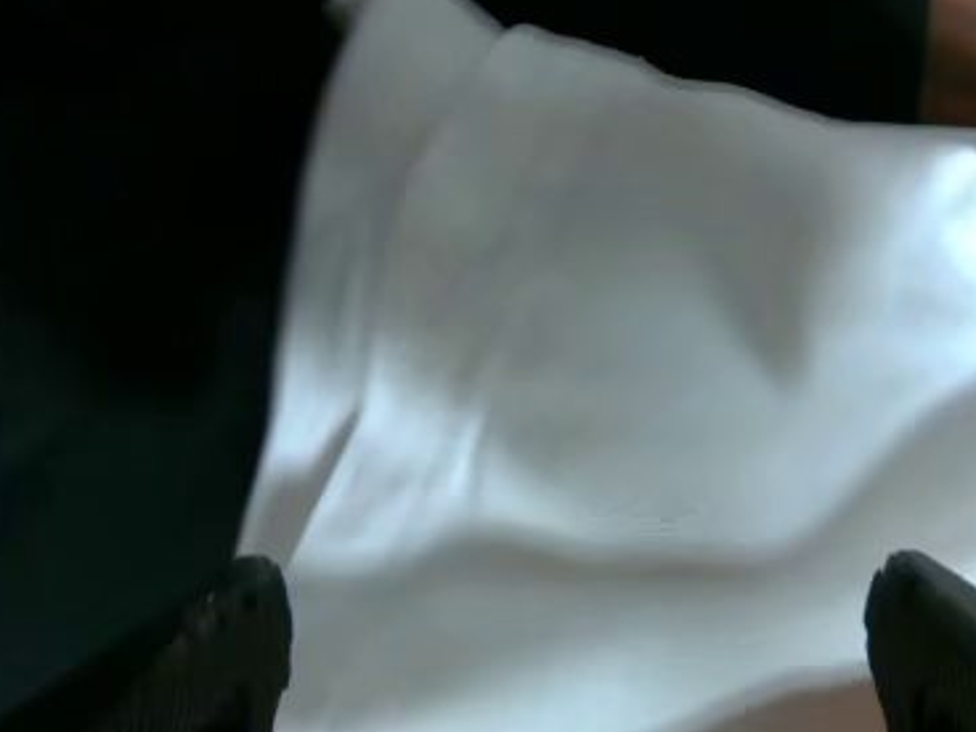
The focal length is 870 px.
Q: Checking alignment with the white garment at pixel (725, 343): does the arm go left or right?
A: Right
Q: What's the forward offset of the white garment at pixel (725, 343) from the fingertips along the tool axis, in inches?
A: 3.1 in
